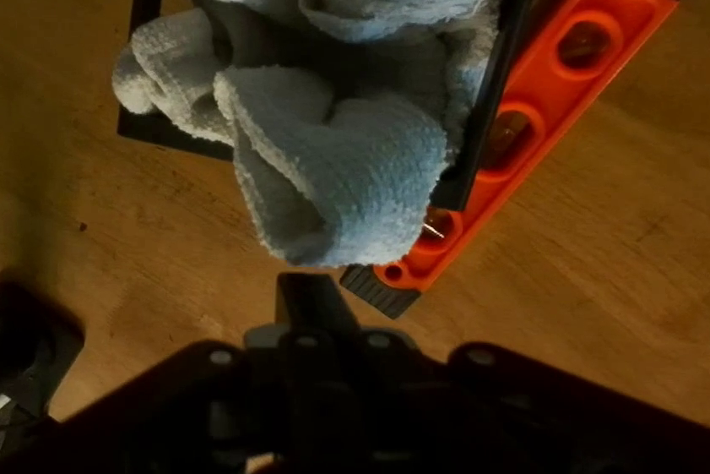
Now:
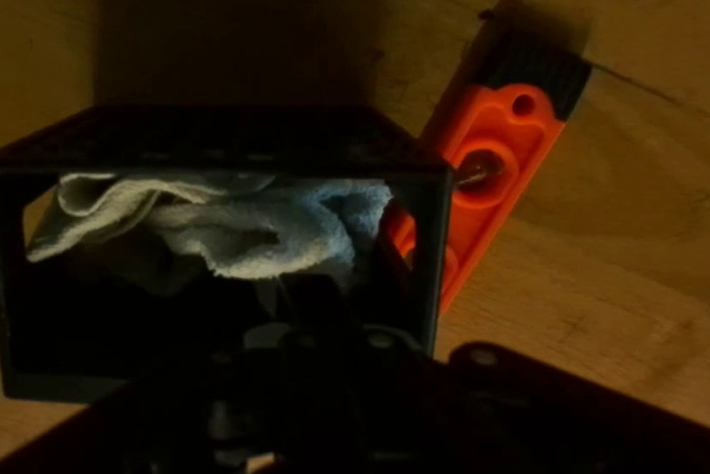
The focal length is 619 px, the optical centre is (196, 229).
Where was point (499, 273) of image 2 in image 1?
[588, 160]
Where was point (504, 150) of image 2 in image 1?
[612, 24]
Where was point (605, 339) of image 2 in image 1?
[683, 244]
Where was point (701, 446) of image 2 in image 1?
on the gripper
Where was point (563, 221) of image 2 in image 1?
[663, 116]
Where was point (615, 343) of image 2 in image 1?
[692, 250]
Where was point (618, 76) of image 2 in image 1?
out of view
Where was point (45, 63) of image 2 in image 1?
out of view
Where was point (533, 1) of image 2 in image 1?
out of view
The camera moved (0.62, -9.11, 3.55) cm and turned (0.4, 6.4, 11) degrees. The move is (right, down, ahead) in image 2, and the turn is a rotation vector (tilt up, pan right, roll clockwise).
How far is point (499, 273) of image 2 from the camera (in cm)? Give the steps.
Match in image 1: (588, 160)
Lens distortion: small
Corrected for the turn = (588, 160) rotated by (-0.4, -6.4, -11) degrees = (479, 106)
Shift in y = 106 - 273 = -167 px
Pixels from centre = 106 - 229 = -123 px
Depth = (focal length · move down - pixels from centre · move ahead) / shift = (619 · (-9.11) - (-123) · 3.55) / (-167) = (-5639.09 - (-436.65)) / (-167) = -5202.44 / (-167) = 31.2 cm
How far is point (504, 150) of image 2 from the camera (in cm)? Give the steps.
Match in image 1: (612, 24)
Lens distortion: small
Corrected for the turn = (612, 24) rotated by (-0.4, -6.4, -11) degrees = (476, -23)
Shift in y = -23 - 150 = -173 px
Pixels from centre = -23 - 229 = -252 px
Depth = (focal length · move down - pixels from centre · move ahead) / shift = (619 · (-9.11) - (-252) · 3.55) / (-173) = (-5639.09 - (-894.6)) / (-173) = -4744.49 / (-173) = 27.4 cm
